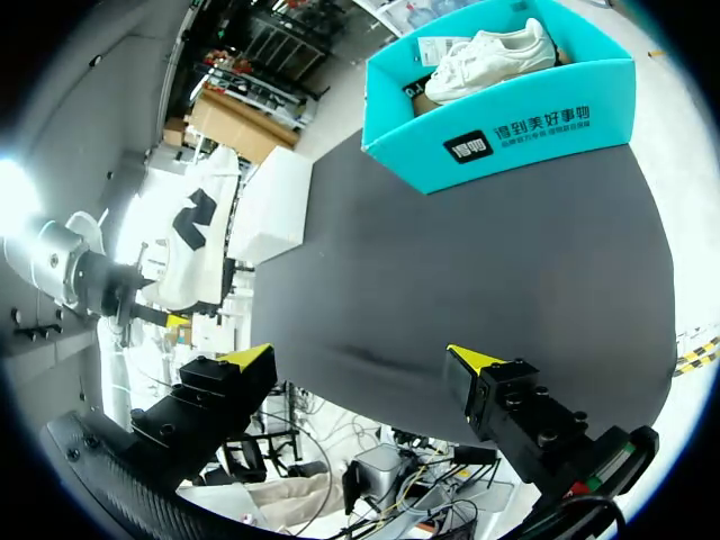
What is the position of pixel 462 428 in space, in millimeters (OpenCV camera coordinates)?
(148, 238, 265)

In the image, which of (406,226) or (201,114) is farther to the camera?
(201,114)

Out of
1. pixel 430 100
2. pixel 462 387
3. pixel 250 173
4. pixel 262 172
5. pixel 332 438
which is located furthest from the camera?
pixel 250 173

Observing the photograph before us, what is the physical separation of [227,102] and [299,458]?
4274mm

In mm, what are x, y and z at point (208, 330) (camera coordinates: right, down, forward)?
(-2441, 1033, 3136)

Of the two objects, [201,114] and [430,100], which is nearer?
[430,100]

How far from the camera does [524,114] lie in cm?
18.2

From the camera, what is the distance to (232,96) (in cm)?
228.3

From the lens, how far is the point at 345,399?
44.1 cm

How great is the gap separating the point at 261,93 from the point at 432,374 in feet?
12.301

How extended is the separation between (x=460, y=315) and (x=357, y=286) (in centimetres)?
22.7

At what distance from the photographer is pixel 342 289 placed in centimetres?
51.5

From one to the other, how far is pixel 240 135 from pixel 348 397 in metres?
3.646

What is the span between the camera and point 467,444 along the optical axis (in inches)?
9.85

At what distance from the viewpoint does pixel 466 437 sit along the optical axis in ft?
0.840

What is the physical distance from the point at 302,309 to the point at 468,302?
441mm

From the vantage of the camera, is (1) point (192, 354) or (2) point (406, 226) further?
(1) point (192, 354)

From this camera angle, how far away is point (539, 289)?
9.49 inches

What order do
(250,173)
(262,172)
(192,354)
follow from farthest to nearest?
(250,173)
(192,354)
(262,172)

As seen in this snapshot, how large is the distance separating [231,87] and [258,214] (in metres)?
3.114

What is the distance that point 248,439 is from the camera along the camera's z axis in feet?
4.762

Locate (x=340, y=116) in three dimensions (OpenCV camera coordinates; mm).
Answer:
(-246, -1704, 2340)

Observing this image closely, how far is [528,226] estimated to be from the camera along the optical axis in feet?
0.866
